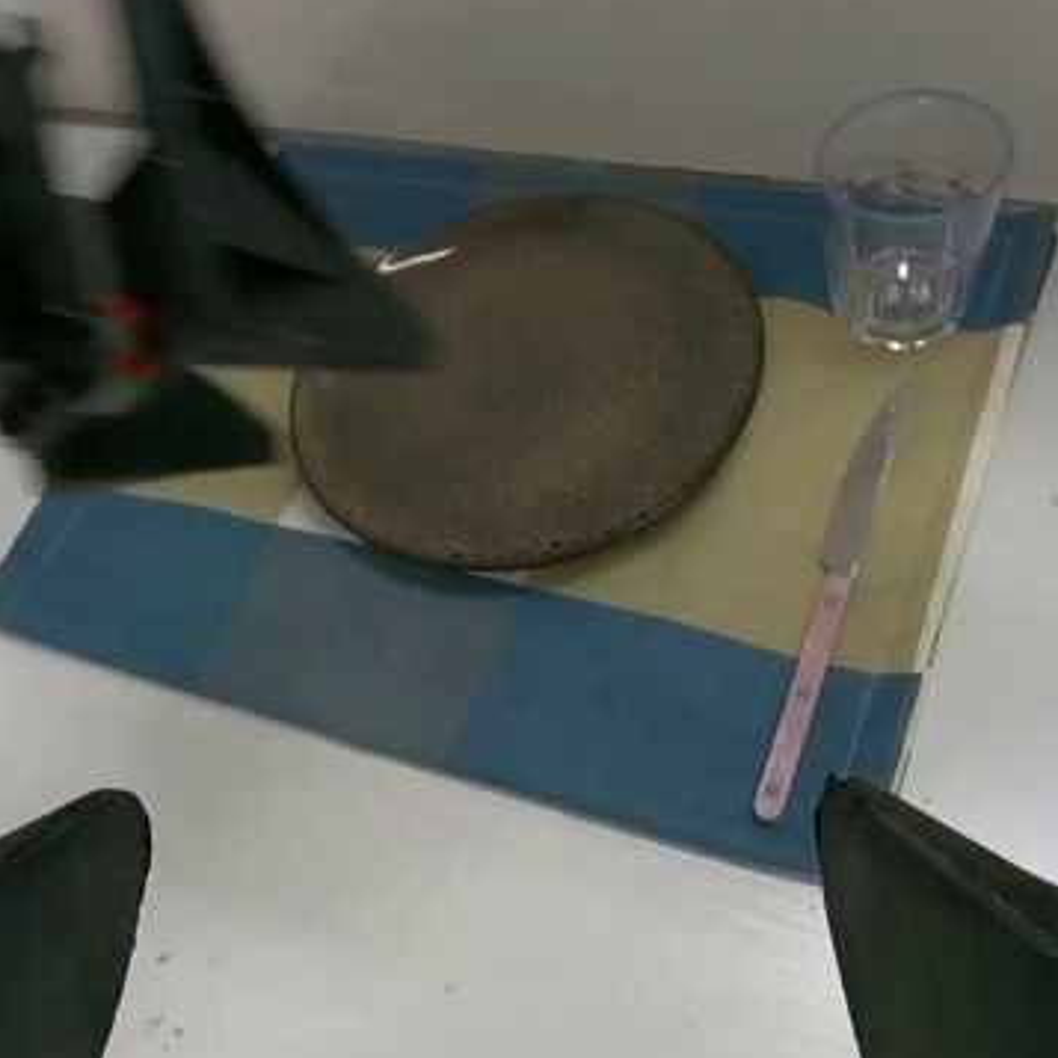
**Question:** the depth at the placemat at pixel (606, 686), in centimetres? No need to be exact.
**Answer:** Looks like 51 cm.

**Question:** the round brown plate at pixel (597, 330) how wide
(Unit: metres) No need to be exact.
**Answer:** Something like 0.24 m.

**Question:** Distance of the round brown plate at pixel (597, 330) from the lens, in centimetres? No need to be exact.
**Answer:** Its depth is about 60 cm.

